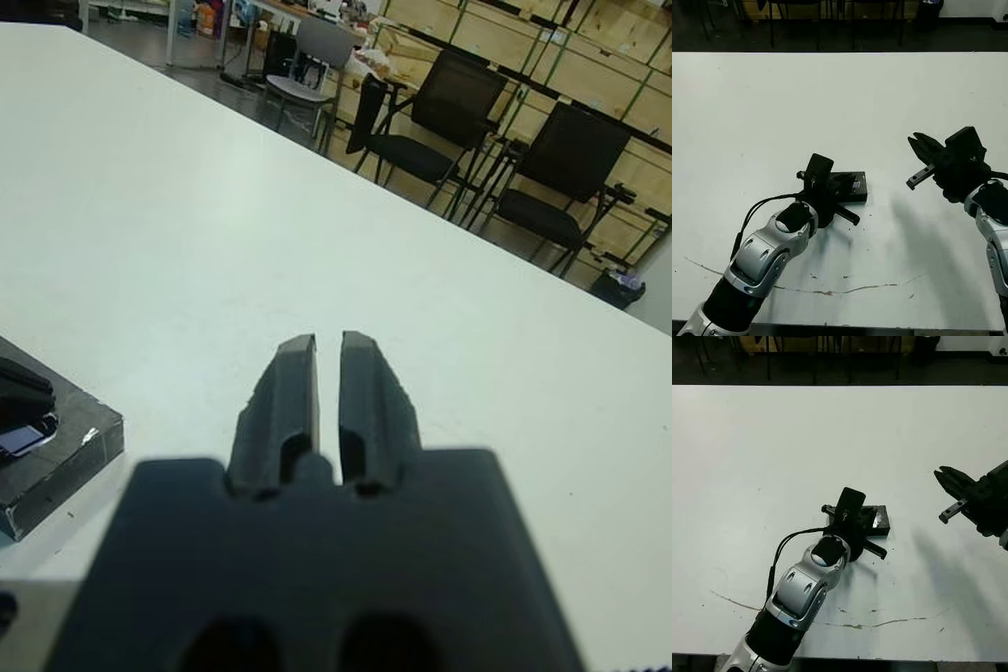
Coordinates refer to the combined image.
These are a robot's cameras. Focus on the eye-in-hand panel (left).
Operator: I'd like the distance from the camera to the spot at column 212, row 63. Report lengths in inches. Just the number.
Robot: 165.9
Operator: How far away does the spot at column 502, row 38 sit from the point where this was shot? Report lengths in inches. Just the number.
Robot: 102.4
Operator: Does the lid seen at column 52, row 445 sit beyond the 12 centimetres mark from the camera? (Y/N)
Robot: Y
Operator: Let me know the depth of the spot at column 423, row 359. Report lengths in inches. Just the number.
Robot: 13.1
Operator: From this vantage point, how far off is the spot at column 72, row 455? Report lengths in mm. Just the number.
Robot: 163
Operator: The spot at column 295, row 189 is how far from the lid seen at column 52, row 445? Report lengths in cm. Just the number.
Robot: 41.9
